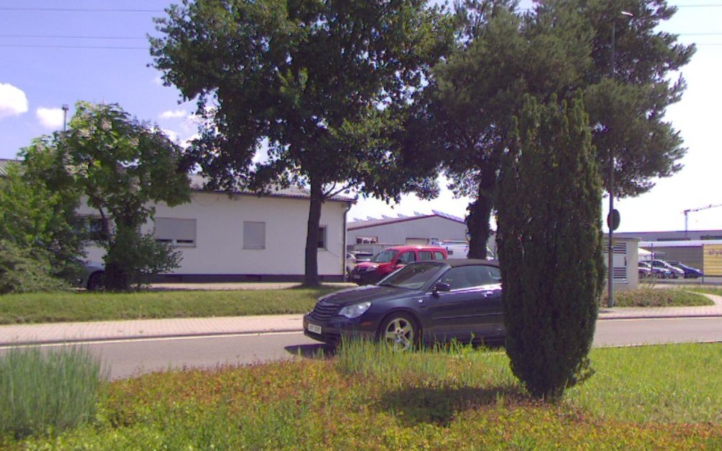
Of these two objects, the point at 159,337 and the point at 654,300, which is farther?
the point at 654,300

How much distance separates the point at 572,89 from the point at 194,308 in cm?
1057

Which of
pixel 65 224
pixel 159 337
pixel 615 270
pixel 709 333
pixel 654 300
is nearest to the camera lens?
pixel 159 337

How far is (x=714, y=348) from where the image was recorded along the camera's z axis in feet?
34.3

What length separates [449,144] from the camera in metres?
20.9

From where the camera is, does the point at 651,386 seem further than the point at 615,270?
No

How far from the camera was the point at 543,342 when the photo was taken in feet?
20.3

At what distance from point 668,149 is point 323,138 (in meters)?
10.0

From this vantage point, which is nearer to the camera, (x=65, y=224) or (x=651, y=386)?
(x=651, y=386)

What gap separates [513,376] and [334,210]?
96.0ft

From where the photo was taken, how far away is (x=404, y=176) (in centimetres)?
2030

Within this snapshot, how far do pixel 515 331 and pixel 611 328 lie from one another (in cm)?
867

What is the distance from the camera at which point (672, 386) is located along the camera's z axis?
7.22 meters

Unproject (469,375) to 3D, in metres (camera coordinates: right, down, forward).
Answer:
(1.17, 1.56, 7.35)

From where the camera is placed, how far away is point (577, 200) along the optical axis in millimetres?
6244

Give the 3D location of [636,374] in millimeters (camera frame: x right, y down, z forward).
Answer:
(3336, 1738, 8202)

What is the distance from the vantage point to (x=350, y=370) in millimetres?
7054

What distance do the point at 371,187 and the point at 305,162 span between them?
2449 mm

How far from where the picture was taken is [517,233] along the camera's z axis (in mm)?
6511

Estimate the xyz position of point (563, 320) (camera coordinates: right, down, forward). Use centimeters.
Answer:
(183, 82, 615)

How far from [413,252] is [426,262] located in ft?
2.47

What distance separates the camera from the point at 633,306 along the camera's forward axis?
1884 cm

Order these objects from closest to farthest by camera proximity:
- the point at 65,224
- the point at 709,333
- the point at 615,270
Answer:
the point at 709,333 < the point at 65,224 < the point at 615,270
